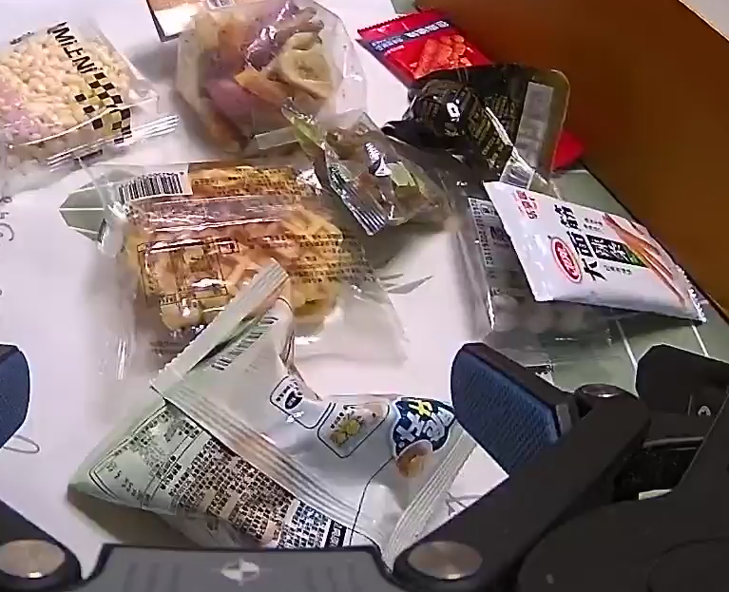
> The waffle bag at (236, 253): more than 13 cm from the lens or not? Write 1 for yes and 0 for no.
1
> What depth does the camera see the surface at (643, 572) at in cm? Reply in plain English.
Along the camera's viewing axis, the surface at (643, 572) is 6.2 cm out.
> The surface at (622, 85) or the pale green packet at (283, 452): which one is nearer the camera? Reply in plain English.
Depth-wise, of the surface at (622, 85) and the pale green packet at (283, 452), the nearer is the pale green packet at (283, 452).
> Find the depth of the surface at (86, 145). (in cm) Reply in plain English.
Relative to the camera, the surface at (86, 145) sits at a depth of 30.6 cm.
> Distance from camera: which is greater, the surface at (4, 418) or the surface at (252, 154)? Reply in plain English.
Between the surface at (4, 418) and the surface at (252, 154), the more distant from the lens is the surface at (252, 154).
> I need the depth offset of the surface at (393, 501) relative to the surface at (540, 521), please. (in cm) Reply in plain English.
The camera's distance to the surface at (393, 501) is greater than its distance to the surface at (540, 521) by 14.4 cm.
> What is the true 3D distance from the pale green packet at (283, 452) to the waffle bag at (236, 253) in cm? Reply in plain English.
The estimated distance from the waffle bag at (236, 253) to the pale green packet at (283, 452) is 9.6 cm.
